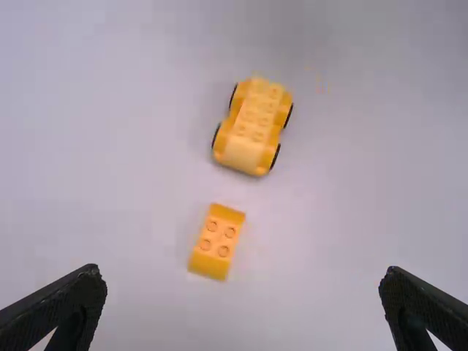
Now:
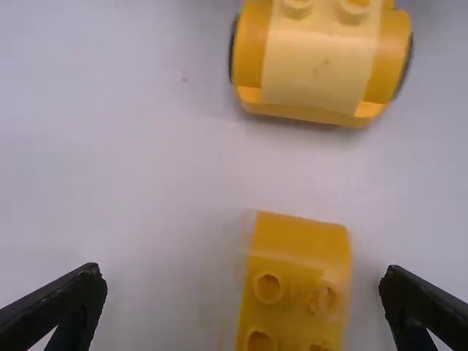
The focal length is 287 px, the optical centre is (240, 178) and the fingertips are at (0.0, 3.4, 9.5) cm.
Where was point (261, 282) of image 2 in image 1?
[210, 224]
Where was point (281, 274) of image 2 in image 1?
[217, 222]
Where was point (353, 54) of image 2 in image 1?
[255, 150]
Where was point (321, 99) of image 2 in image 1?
[243, 163]
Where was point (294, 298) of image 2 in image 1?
[220, 230]
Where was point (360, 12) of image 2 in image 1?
[260, 139]
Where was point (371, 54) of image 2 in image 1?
[261, 150]
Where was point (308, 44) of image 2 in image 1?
[241, 144]
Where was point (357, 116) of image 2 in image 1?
[256, 171]
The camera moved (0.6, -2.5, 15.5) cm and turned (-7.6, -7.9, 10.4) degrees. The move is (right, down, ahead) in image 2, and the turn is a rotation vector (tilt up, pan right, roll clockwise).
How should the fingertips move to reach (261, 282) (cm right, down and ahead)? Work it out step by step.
In image 1: (210, 224)
Lens distortion: small
With the camera's turn undone = (210, 224) rotated by (7.6, 7.9, -10.4) degrees = (255, 187)
Parallax in y = 187 - 282 = -95 px
Pixels from centre = 187 - 178 = 9 px
Depth = (focal length * move down - pixels from centre * move ahead) / parallax = (287 * (-2.5) - 9 * 15.5) / (-95) = (-717.5 - 139.5) / (-95) = -857 / (-95) = 9.0 cm
Right of the camera = (x - centre x) * depth / focal length = (261 - 240) * 9.0 / 287 = 0.7 cm
Down from the camera = (y - centre y) * depth / focal length = (282 - 178) * 9.0 / 287 = 3.3 cm
Offset = (right, down, depth) - fingertips = (0.7, 3.3, 9.0) - (0.0, 3.4, 9.5) = (0.7, -0.1, -0.5) cm
Between the fingers? yes
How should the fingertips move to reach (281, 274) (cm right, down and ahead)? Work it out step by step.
In image 1: (217, 222)
Lens distortion: small
With the camera's turn undone = (217, 222) rotated by (7.6, 7.9, -10.4) degrees = (261, 184)
Parallax in y = 184 - 274 = -90 px
Pixels from centre = 184 - 178 = 6 px
Depth = (focal length * move down - pixels from centre * move ahead) / parallax = (287 * (-2.5) - 6 * 15.5) / (-90) = (-717.5 - 93) / (-90) = -810.5 / (-90) = 9.0 cm
Right of the camera = (x - centre x) * depth / focal length = (281 - 240) * 9.0 / 287 = 1.3 cm
Down from the camera = (y - centre y) * depth / focal length = (274 - 178) * 9.0 / 287 = 3.0 cm
Offset = (right, down, depth) - fingertips = (1.3, 3.0, 9.0) - (0.0, 3.4, 9.5) = (1.3, -0.4, -0.5) cm
Between the fingers? yes
